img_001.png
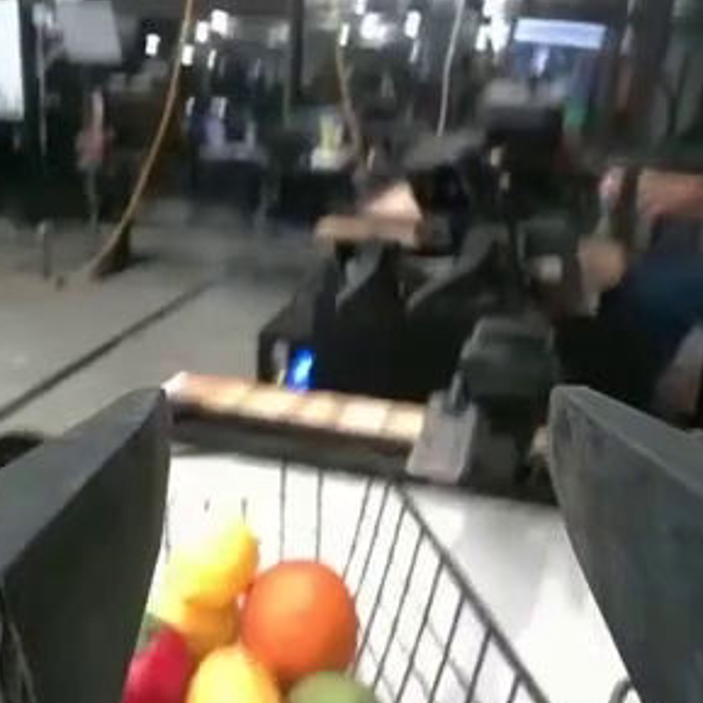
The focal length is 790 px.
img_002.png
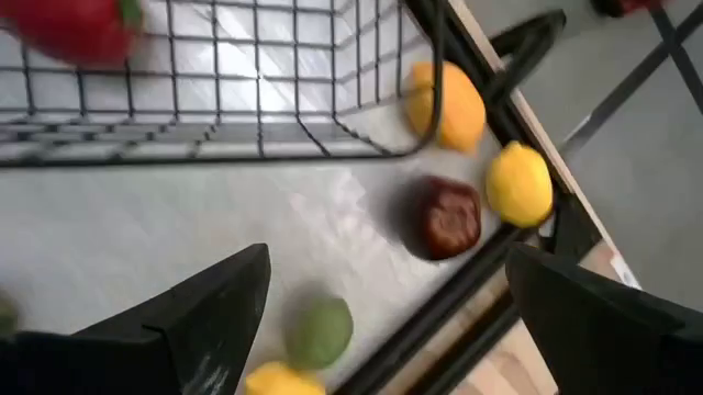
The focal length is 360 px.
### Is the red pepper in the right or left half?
left

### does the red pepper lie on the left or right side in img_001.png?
left

